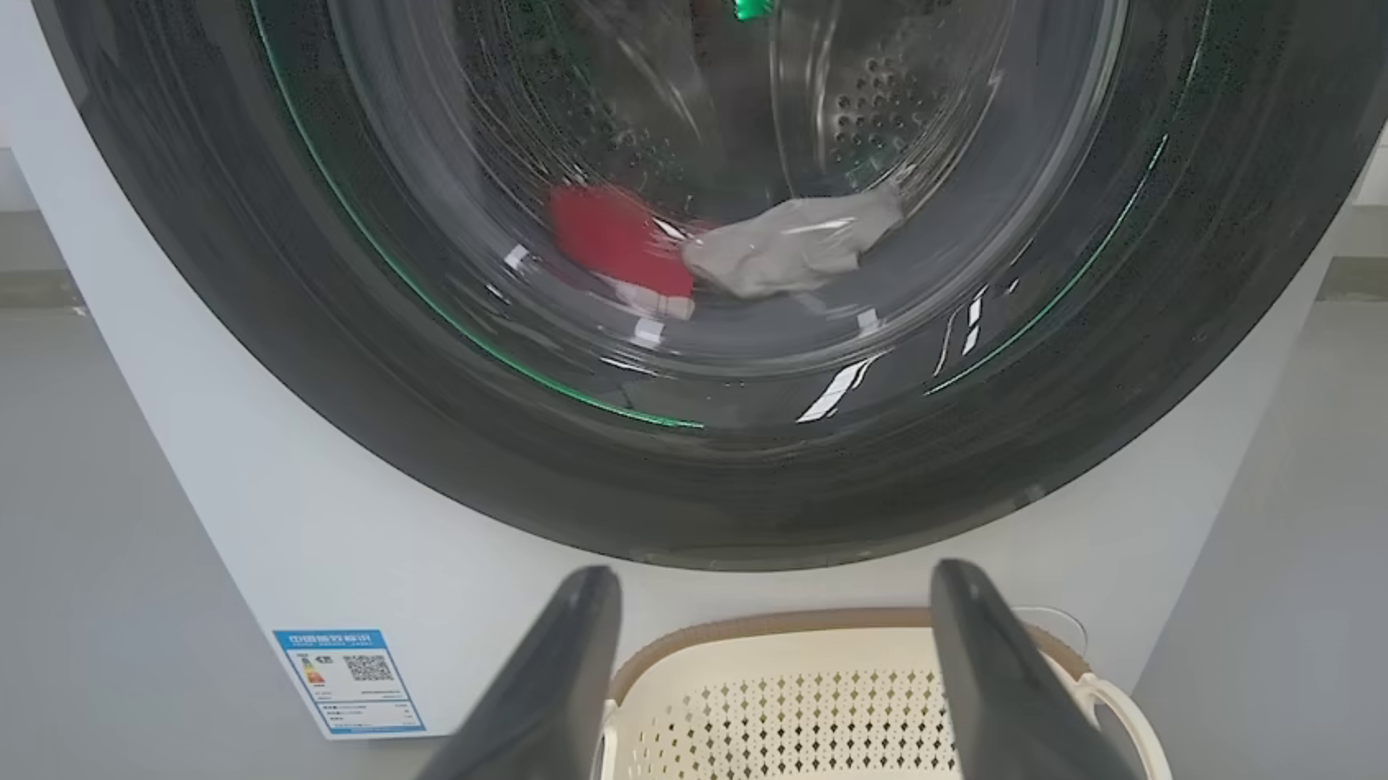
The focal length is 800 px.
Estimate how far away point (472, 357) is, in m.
0.354
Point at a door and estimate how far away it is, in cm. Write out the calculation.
Pixel: (216, 212)
Opposite edges: (148, 227), (1328, 227)
Apparent span = 1328 - 148 = 1180 px
Real span: about 46.1 cm
Depth = focal length * real span / apparent span = 800 * 46.1 / 1180 = 31.3 cm
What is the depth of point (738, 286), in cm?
44.6
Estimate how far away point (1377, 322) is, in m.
1.116
